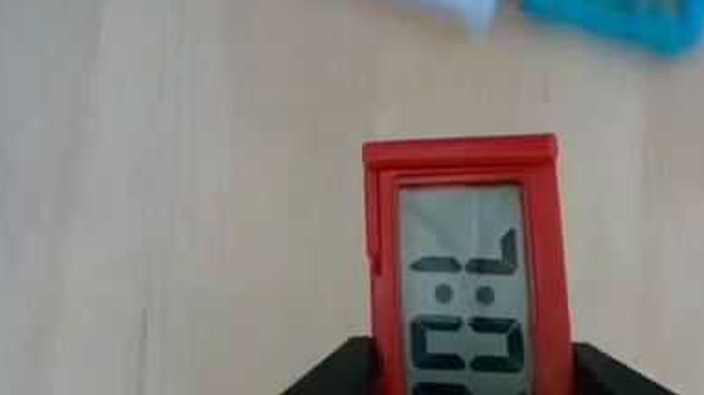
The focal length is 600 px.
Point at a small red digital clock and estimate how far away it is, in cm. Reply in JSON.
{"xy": [473, 311], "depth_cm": 9.9}
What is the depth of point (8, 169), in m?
0.185
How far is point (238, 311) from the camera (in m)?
0.188
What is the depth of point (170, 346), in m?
0.185
